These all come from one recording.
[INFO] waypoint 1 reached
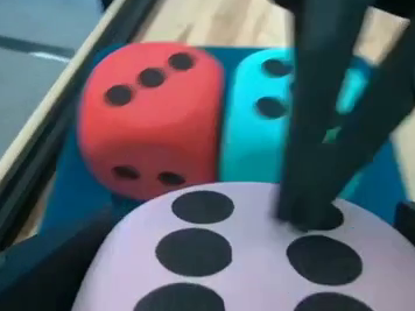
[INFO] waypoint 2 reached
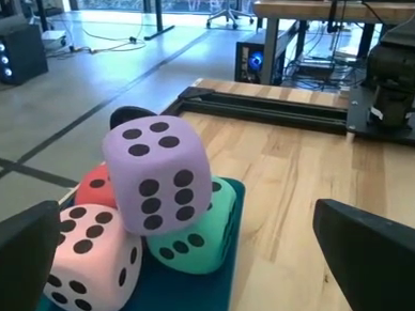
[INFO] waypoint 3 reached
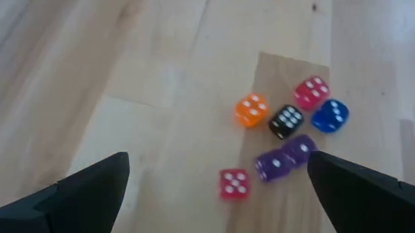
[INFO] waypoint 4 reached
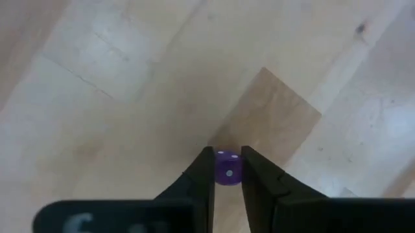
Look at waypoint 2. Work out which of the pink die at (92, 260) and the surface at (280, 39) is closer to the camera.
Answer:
The pink die at (92, 260) is closest.
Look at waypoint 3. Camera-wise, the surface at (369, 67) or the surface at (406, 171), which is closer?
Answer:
Pretty sure it's the surface at (406, 171).
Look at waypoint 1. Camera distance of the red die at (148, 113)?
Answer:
Depth: 20 cm.
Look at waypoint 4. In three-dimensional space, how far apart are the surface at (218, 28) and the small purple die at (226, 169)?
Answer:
7 cm or so.
